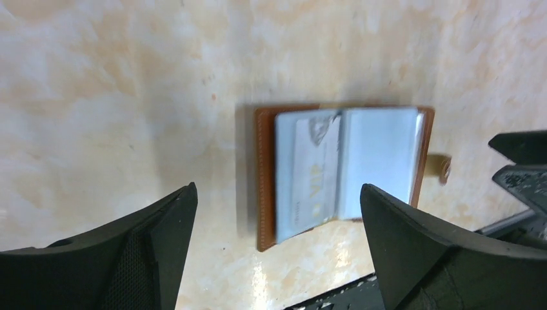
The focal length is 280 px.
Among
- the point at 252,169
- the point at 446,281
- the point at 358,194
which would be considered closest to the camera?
the point at 446,281

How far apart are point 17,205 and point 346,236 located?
24.1cm

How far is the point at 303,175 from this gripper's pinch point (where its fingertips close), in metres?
0.065

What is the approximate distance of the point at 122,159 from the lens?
0.534 feet

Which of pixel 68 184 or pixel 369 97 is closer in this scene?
pixel 68 184

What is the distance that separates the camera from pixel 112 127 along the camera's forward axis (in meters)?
0.156

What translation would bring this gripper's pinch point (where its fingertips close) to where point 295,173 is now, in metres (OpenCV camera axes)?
(0.012, -0.006, 0.054)

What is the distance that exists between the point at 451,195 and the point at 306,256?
20.6 cm

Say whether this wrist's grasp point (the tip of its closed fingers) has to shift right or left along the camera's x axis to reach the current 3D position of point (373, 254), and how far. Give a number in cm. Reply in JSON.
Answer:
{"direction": "right", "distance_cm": 4.4}

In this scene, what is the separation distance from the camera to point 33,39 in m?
0.133

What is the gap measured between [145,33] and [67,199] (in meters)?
0.102

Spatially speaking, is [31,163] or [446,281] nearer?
[446,281]

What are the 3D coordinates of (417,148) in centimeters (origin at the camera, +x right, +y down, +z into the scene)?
(11.4, -0.6, 22.7)

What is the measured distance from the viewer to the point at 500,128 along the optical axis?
0.349m

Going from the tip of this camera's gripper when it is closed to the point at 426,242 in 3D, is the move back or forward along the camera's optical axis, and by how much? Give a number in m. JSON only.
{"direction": "back", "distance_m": 0.067}

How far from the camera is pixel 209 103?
17.8 centimetres

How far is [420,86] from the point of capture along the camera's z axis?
10.40 inches

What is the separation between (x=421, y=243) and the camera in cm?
8.5

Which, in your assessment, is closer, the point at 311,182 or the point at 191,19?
the point at 191,19

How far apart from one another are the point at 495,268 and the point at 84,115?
0.181 meters

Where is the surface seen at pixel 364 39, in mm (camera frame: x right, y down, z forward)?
(69, -92, 222)

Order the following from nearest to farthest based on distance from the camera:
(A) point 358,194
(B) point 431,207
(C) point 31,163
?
(C) point 31,163 < (A) point 358,194 < (B) point 431,207

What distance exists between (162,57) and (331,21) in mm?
123

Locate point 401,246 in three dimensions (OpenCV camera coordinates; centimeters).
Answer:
(4.4, 3.3, 9.9)

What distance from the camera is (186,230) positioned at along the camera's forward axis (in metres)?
0.131

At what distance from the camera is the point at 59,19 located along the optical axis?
135mm

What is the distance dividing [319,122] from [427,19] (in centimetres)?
14.8
